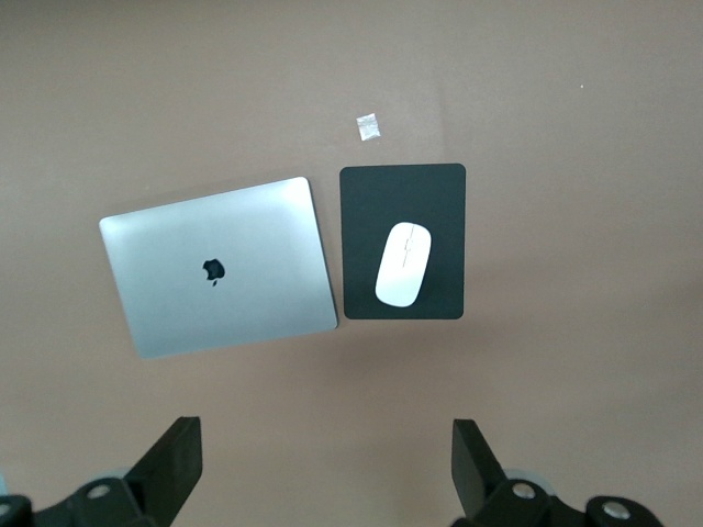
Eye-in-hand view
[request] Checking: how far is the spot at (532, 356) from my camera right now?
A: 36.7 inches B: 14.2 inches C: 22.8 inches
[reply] C
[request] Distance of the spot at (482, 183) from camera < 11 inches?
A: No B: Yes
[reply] A
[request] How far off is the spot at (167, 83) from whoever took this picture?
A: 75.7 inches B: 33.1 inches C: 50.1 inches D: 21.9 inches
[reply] D
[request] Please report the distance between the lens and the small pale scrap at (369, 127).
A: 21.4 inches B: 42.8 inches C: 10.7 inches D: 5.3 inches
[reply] A
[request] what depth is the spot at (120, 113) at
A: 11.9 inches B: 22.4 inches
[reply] B
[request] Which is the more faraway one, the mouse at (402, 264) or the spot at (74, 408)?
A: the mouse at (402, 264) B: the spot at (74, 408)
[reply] B
